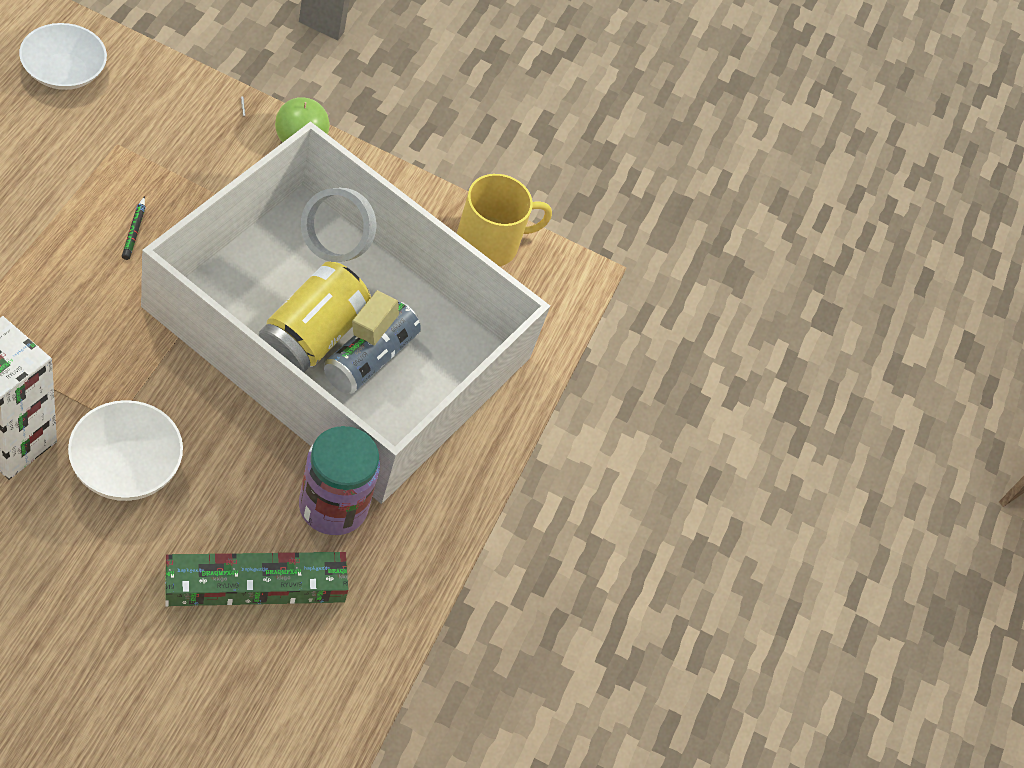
<question>Range to the bowl at (x=63, y=55)?</question>
<answer>2.2 m.</answer>
<question>How far into the scene is the spot at pixel (x=269, y=269), counting from the camera?</question>
<answer>2.1 m.</answer>
<question>Please report the distance between the lens and the jar at (x=339, y=480).</question>
<answer>1.8 m.</answer>
<question>Of the two, the mug at (x=500, y=208) and the spot at pixel (x=648, y=478), which one is farther back?</question>
<answer>The spot at pixel (x=648, y=478).</answer>
<question>Give an estimate of the distance between the jar at (x=339, y=480) and the mug at (x=500, y=208).</question>
<answer>0.5 m.</answer>
